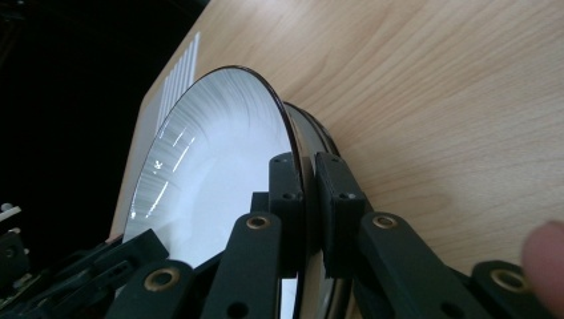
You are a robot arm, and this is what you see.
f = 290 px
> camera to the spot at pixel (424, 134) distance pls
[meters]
About 0.145 m
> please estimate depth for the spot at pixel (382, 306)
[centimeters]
About 6.1 cm
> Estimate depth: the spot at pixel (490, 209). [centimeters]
About 11.5 cm
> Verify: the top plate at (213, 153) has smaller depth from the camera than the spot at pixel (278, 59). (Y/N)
Y
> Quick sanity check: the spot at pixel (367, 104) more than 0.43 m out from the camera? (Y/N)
N
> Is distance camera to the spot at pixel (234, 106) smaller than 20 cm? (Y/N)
Y
